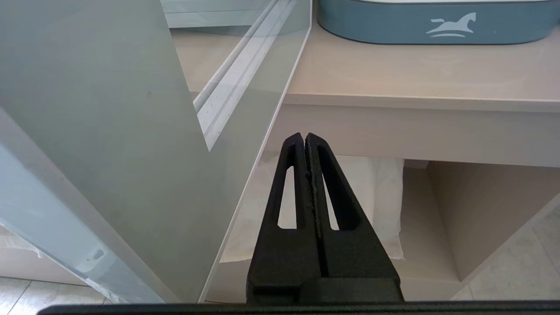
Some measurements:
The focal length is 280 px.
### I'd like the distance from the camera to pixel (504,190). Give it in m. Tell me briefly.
Maybe 0.506 m.

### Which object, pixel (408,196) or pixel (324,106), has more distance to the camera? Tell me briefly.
Pixel (408,196), by depth.

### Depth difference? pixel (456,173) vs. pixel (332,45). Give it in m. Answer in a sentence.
It's 0.292 m farther away.

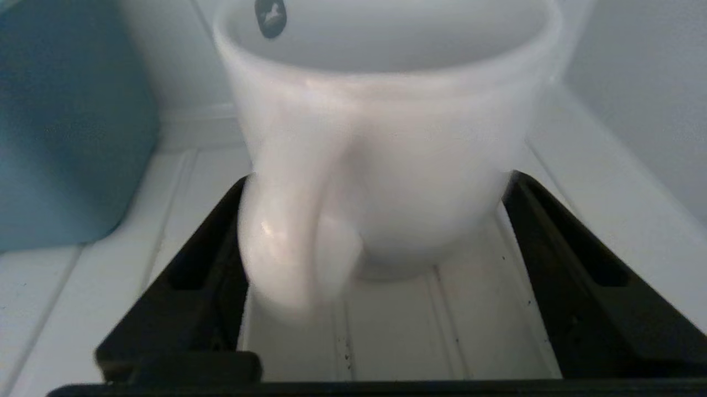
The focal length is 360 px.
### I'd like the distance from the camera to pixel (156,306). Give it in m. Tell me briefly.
Maybe 0.070 m.

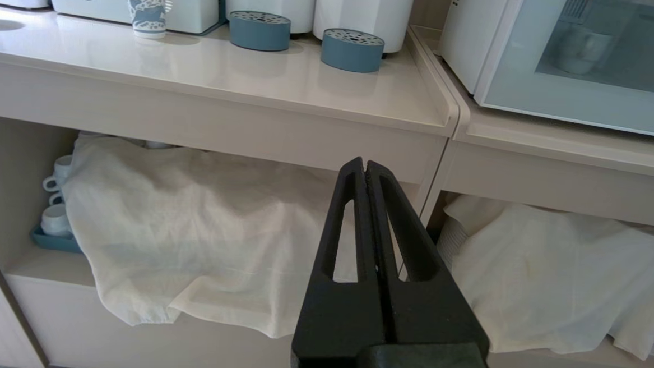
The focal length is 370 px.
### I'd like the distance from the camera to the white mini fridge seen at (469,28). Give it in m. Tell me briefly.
Maybe 0.675 m.

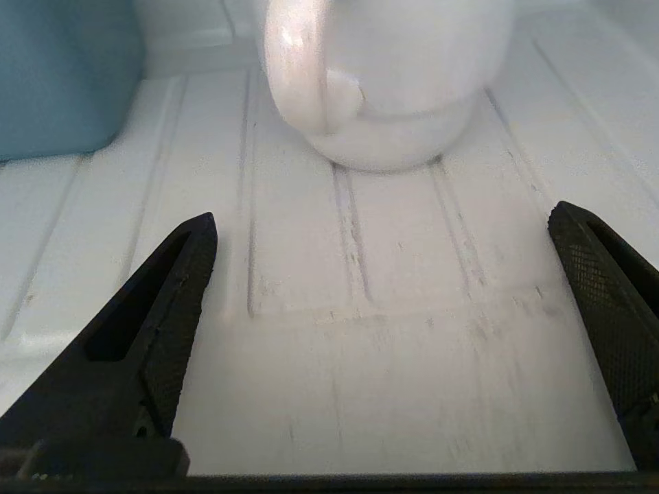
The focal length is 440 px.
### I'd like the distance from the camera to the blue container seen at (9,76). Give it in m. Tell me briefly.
Maybe 0.148 m.

